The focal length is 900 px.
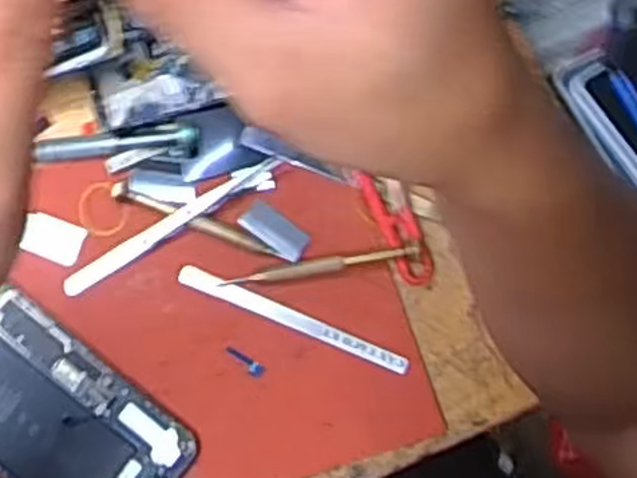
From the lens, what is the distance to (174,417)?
46.0 centimetres

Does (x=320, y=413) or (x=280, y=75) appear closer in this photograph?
(x=280, y=75)

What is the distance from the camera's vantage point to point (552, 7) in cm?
64.1

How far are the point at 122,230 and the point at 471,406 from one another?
20.8 cm

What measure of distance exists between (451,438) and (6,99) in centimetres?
34.7

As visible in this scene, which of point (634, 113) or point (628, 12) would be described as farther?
point (628, 12)

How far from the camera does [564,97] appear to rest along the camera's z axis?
21.44 inches

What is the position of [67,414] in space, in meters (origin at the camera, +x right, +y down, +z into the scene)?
(-0.128, 0.089, 0.455)

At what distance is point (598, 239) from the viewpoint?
339 millimetres

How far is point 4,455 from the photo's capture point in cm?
44.6

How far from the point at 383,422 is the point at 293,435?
47 millimetres

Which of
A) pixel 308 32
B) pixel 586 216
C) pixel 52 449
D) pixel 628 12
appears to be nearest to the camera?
pixel 308 32

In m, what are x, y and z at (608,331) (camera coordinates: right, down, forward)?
(0.112, 0.036, 0.359)

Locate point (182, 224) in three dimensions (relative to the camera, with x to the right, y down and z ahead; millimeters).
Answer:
(-74, -8, 483)

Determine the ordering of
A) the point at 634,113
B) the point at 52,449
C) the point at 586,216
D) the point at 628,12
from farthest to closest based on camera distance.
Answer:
the point at 628,12, the point at 634,113, the point at 52,449, the point at 586,216

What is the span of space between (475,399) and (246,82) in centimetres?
31.6

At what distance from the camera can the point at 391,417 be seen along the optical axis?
1.547 ft

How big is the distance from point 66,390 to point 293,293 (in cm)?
12.8

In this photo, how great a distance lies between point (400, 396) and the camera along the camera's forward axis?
47.4cm

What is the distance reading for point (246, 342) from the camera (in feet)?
1.55

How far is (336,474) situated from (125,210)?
0.585ft

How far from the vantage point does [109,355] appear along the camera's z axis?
0.46m

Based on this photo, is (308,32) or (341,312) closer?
(308,32)
